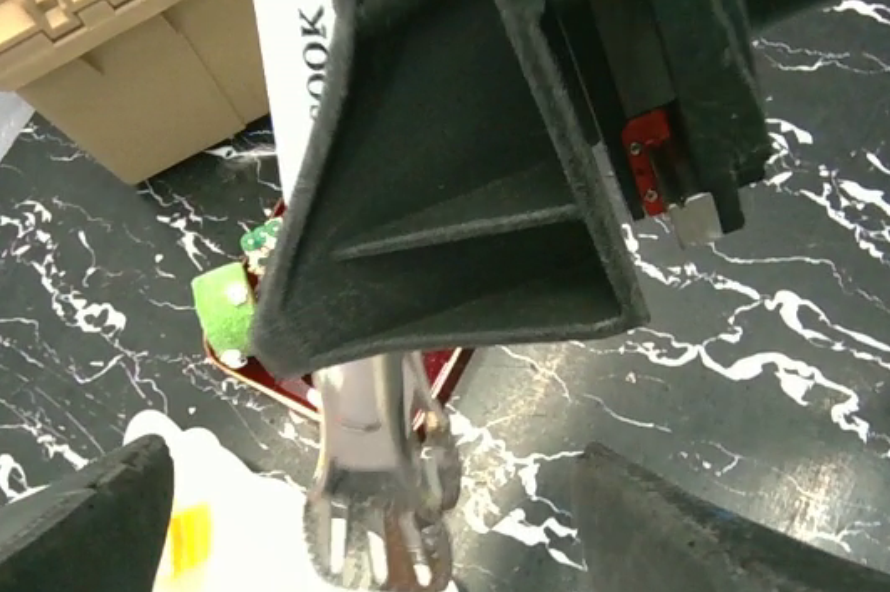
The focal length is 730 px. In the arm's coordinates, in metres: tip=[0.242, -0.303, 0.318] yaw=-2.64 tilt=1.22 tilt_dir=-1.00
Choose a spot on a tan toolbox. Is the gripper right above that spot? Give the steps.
Tan toolbox: pixel (116, 35)
Where the gripper would land: (482, 558)
Error right in the picture ≈ -0.192 m
Error up in the picture ≈ 0.295 m
Picture right, in the arm's axes = (cos(yaw), sin(yaw)) = (cos(-2.64), sin(-2.64)) = (-0.877, -0.481)
Picture up, in the arm's axes = (-sin(yaw), cos(yaw)) = (0.481, -0.877)
Move = error right × picture right + error up × picture up = -0.192 × (-0.877, -0.481) + 0.295 × (0.481, -0.877) = (0.310, -0.166) m
Goal = tip + move = (0.242, -0.303) + (0.310, -0.166) = (0.552, -0.469) m
Length of the move = √(0.310² + (-0.166)²) = 0.352 m
Lined up (within 0.02 m)? 0.352 ≥ 0.02, so no
